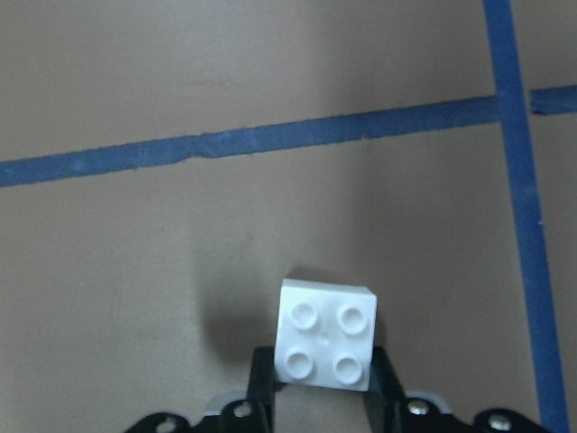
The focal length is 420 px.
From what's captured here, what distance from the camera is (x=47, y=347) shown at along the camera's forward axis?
16.9 cm

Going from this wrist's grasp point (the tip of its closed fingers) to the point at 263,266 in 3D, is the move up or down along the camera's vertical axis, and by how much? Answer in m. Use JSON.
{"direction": "up", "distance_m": 0.038}

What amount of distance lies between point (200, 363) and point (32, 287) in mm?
76

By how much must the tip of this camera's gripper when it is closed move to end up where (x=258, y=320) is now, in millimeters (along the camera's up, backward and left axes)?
(17, -4, 25)

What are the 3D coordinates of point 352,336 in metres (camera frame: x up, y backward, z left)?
(-0.040, -0.142, -0.021)

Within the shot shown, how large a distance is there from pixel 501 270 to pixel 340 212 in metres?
0.065

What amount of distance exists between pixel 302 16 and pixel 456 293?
0.124 metres

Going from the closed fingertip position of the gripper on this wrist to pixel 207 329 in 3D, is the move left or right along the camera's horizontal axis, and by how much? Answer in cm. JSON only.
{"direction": "left", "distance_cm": 4.5}

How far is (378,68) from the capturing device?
16.4 centimetres

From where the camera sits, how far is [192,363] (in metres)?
0.165

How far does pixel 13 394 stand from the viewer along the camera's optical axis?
0.169m

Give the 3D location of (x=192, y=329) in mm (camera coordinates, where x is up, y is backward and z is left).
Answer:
(-44, -166, 39)

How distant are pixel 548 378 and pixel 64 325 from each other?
7.48 inches

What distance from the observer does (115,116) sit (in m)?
0.169

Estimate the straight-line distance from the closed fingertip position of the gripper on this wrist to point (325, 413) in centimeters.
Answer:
1.9

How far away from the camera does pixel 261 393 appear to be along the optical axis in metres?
0.123

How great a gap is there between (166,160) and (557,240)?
0.508 ft

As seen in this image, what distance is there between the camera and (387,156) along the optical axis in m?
0.163

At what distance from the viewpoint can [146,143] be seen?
168mm

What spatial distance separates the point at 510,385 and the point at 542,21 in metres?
0.141

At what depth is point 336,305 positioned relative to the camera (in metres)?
0.143

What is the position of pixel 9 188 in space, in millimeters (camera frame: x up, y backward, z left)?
(12, -171, 115)
